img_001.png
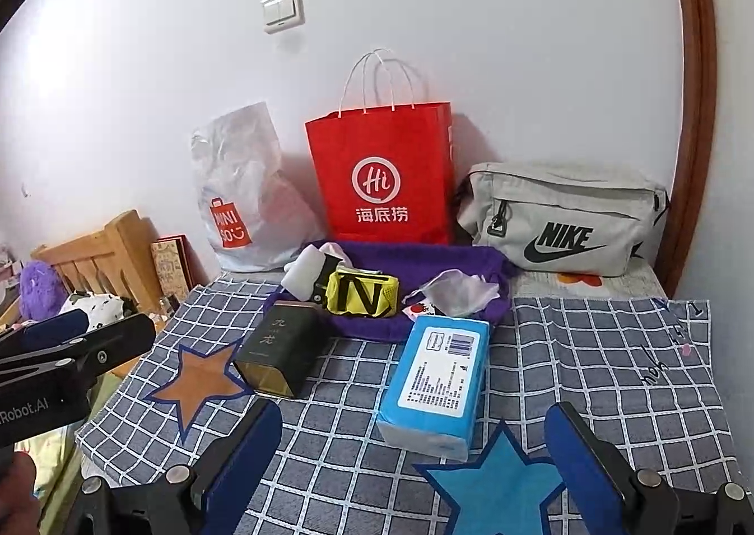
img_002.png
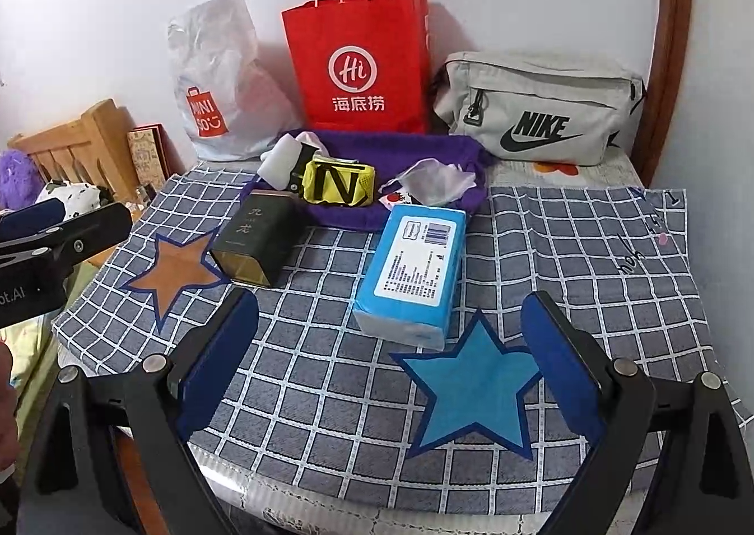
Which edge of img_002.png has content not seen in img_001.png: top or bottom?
bottom

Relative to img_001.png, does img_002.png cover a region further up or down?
down

